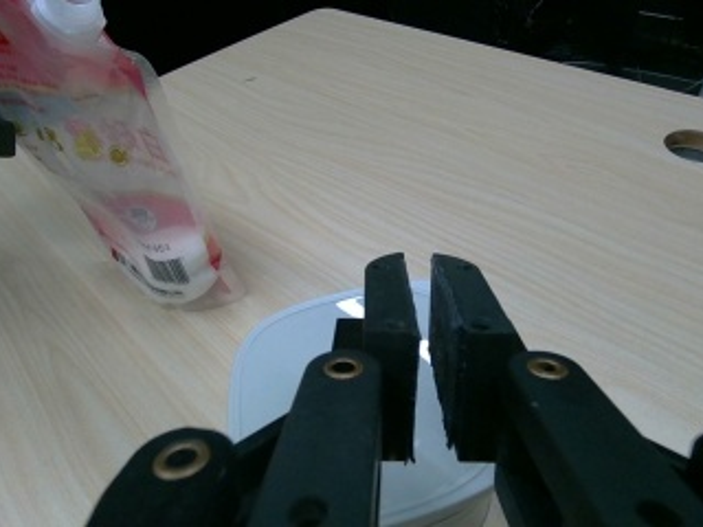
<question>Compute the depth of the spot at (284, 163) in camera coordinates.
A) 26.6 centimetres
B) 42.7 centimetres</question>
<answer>B)</answer>
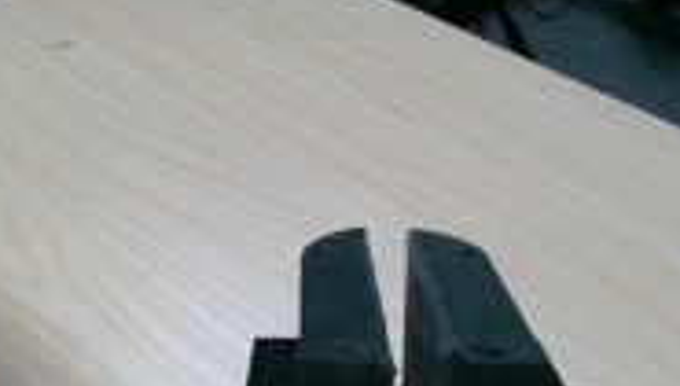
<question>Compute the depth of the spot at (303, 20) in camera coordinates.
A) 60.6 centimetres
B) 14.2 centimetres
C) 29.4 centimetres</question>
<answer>A)</answer>
